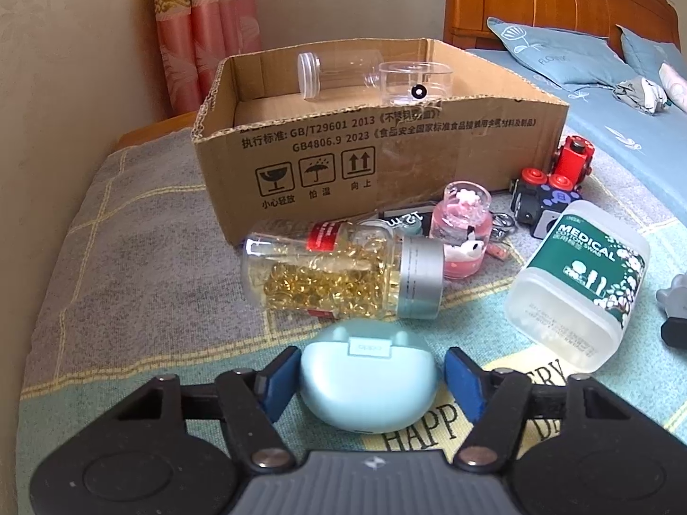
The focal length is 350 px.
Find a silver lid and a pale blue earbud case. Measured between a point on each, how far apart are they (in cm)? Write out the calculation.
Silver lid: pixel (421, 263), depth ≈ 15.3 cm
Pale blue earbud case: pixel (369, 376), depth ≈ 12.9 cm
Difference in the image plane ≈ 4.9 cm
Depth difference = 15.3 − 12.9 = 2.4 cm
Total distance = √(difference in the image plane² + depth difference²) = √(4.9² + 2.4²) = 5.5 cm
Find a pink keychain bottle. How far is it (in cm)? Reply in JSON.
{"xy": [461, 220], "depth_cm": 17.6}
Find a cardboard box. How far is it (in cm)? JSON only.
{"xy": [277, 154], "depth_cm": 17.5}
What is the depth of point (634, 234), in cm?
16.6
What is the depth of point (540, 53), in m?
0.935
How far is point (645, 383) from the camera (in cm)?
14.8
